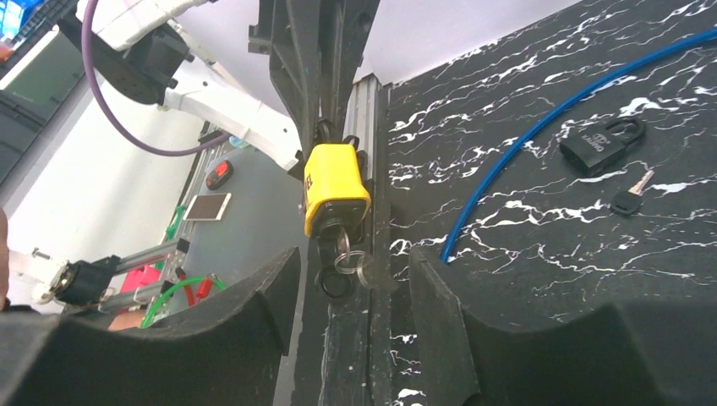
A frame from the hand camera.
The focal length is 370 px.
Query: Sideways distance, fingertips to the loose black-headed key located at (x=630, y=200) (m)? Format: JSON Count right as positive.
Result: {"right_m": 0.313}
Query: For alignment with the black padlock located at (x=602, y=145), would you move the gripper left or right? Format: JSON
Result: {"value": "right"}
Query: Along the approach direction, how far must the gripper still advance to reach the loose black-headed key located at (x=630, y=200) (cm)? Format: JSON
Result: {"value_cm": 17.9}
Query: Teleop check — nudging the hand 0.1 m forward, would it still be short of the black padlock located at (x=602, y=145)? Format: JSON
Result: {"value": true}
